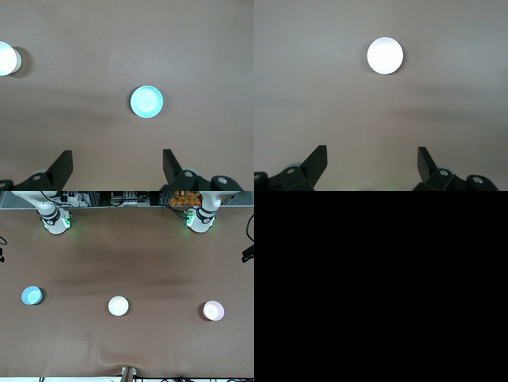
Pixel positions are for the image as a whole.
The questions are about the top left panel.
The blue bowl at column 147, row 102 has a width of 12.4 centimeters.
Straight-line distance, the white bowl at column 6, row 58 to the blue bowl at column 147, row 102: 56.0 centimeters.
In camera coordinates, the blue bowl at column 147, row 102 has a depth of 60.8 centimeters.
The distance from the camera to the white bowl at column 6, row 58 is 57.3 centimeters.
